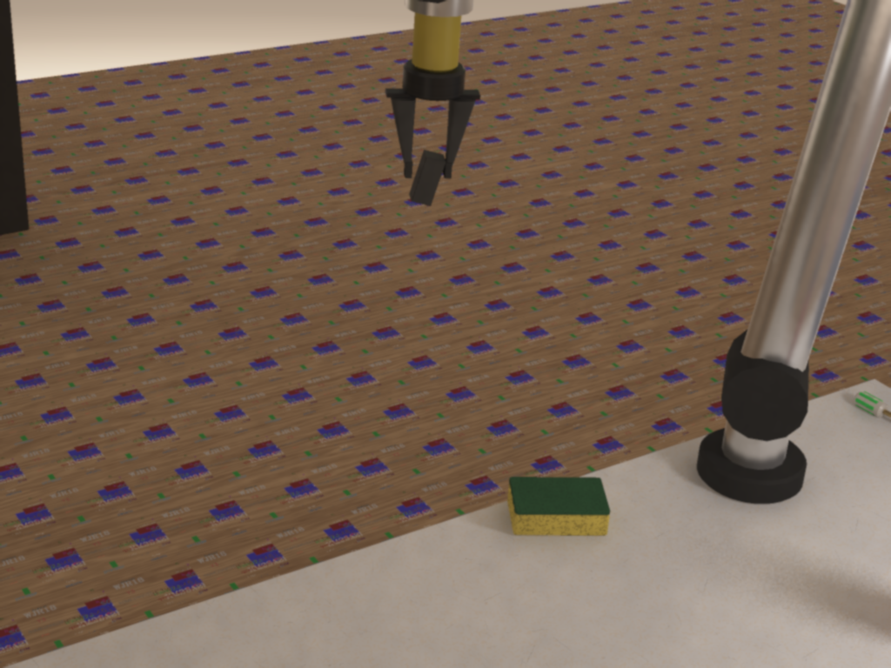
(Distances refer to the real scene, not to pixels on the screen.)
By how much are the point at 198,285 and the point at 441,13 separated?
264.3cm

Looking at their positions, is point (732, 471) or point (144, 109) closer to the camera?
point (732, 471)

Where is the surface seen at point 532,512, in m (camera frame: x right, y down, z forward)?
(0.102, 0.209, 1.731)

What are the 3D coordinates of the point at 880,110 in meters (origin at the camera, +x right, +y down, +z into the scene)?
(0.473, -0.244, 1.614)

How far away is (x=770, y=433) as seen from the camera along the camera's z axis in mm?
1793

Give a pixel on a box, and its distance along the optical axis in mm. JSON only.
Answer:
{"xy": [427, 177], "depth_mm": 1791}

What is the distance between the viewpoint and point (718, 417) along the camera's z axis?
3715 millimetres

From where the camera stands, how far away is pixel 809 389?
12.698 feet

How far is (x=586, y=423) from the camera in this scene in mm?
3658

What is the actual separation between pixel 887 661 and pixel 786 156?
13.136ft

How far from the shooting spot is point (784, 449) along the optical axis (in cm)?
184.1

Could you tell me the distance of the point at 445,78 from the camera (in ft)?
5.606

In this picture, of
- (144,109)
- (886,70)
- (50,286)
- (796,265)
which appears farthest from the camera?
(144,109)

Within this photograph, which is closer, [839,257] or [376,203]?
[839,257]

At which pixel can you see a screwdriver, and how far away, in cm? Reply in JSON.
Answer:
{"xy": [871, 404], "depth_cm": 203.4}

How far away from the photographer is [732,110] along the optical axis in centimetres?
581.5

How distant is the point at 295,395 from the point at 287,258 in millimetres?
797

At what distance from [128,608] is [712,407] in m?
1.583

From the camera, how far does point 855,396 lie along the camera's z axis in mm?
2054
